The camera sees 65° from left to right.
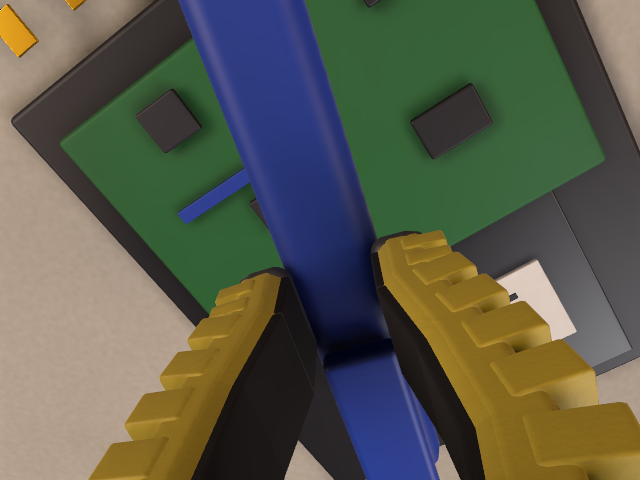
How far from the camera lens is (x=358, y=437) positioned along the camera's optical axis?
0.15m

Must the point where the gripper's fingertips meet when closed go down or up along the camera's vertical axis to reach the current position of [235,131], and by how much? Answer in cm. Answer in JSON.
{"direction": "up", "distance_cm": 4.5}

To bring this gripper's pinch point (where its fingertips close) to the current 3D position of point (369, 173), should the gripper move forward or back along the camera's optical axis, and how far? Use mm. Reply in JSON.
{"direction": "forward", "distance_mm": 134}

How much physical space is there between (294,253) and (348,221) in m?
0.02

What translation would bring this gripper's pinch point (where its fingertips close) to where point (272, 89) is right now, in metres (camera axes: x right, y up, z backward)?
(-0.017, 0.053, 0.021)

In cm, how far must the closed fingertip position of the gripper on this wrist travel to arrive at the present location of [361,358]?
1.6

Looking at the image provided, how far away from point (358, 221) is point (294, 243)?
18mm

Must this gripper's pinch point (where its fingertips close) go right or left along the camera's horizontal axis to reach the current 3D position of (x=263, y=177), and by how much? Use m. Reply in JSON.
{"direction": "left", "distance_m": 0.020}

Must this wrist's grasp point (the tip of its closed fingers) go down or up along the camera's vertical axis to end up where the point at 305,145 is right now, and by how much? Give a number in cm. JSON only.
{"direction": "up", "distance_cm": 4.1}

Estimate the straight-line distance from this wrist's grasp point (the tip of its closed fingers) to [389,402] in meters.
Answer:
0.03

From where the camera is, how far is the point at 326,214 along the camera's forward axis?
0.429 feet

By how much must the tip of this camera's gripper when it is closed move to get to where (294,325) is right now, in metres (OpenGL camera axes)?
(-0.013, -0.004, 0.011)

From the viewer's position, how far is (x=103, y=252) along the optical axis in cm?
31.7

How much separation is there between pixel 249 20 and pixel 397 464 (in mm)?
131

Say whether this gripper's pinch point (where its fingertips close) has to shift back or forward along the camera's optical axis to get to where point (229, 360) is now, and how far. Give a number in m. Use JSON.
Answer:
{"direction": "back", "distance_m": 0.034}

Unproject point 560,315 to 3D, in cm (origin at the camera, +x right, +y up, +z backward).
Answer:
(14.7, -4.6, -31.0)

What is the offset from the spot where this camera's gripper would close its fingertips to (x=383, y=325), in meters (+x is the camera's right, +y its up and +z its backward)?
(0.012, -0.007, -0.006)

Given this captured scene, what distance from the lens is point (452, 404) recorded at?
3.06 inches

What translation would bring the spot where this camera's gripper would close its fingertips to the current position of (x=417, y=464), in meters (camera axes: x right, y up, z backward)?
(0.024, -0.051, -0.016)

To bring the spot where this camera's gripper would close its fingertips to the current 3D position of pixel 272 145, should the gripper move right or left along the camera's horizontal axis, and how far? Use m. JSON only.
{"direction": "left", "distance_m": 0.018}
